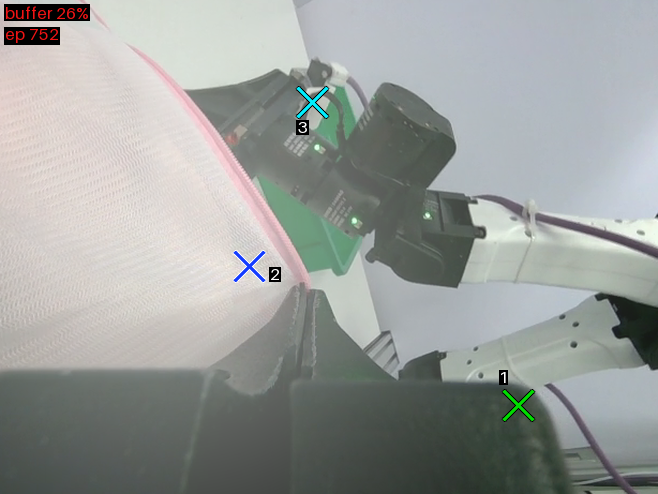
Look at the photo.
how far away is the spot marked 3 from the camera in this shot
About 385 millimeters.
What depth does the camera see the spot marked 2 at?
The depth is 158 millimeters.
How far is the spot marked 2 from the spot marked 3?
Straight line: 268 millimeters.
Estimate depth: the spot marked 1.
Close to 32 millimeters.
